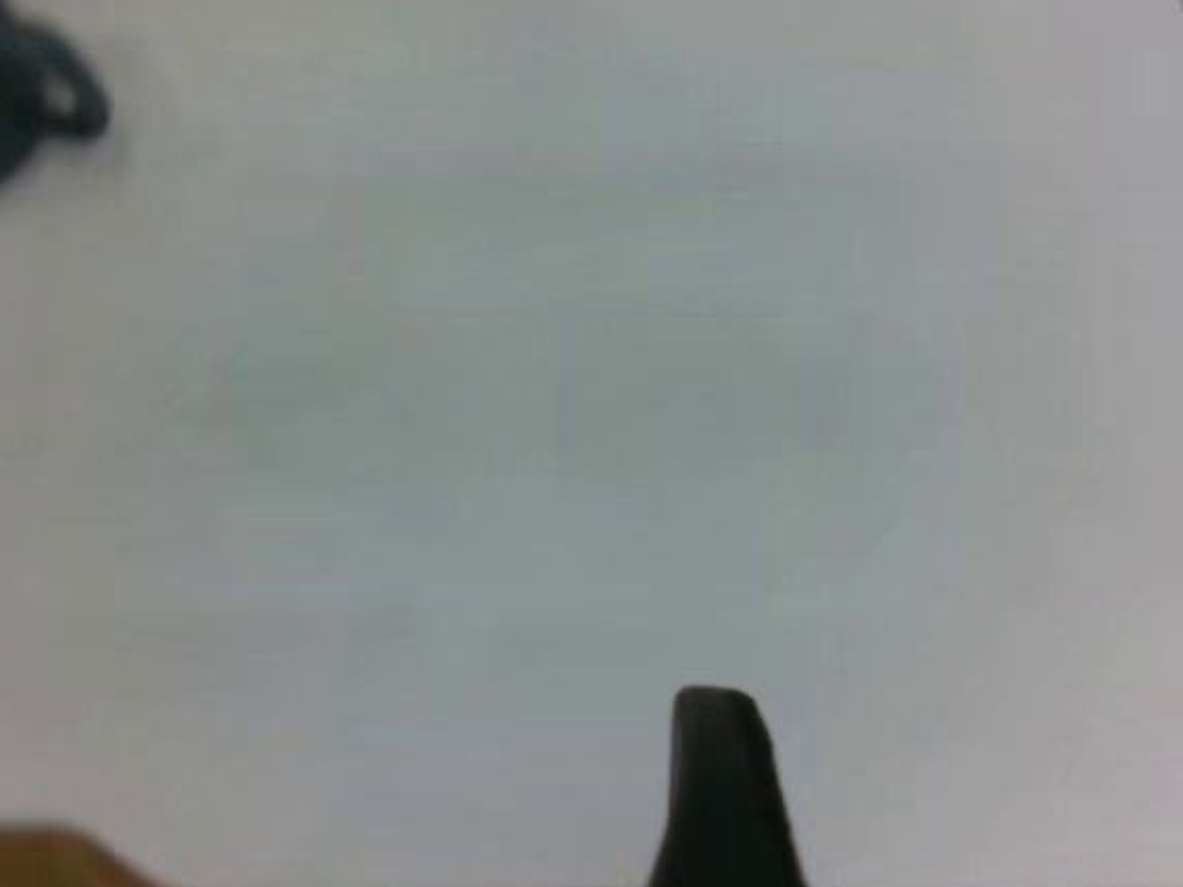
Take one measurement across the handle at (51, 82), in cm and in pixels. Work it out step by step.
Real span ≈ 3.2 cm
Edges: (21, 107), (81, 59)
Span in pixels = sqrt((81 - 21)^2 + (107 - 59)^2) = 77 px
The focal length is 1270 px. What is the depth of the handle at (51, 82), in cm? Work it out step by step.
Distance = focal length * real span / span in pixels = 1270 * 3.2 / 77 = 52.8 cm
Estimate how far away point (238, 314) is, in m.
0.509
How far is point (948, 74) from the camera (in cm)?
55.1
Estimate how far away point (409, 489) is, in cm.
48.3
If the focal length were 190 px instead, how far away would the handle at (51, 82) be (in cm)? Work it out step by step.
Distance = focal length * real span / span in pixels = 190 * 3.2 / 77 = 7.9 cm
